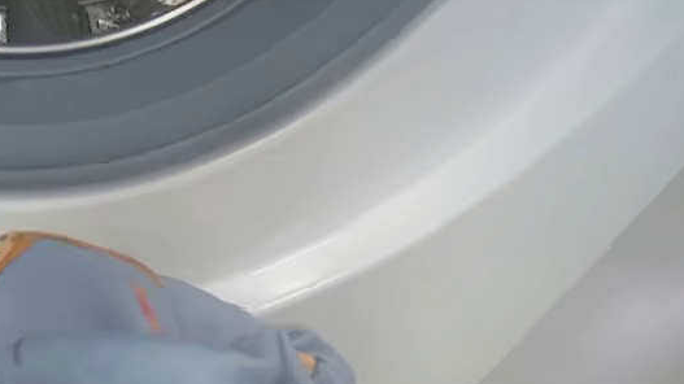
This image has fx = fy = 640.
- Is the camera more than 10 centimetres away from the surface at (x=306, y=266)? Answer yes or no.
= Yes
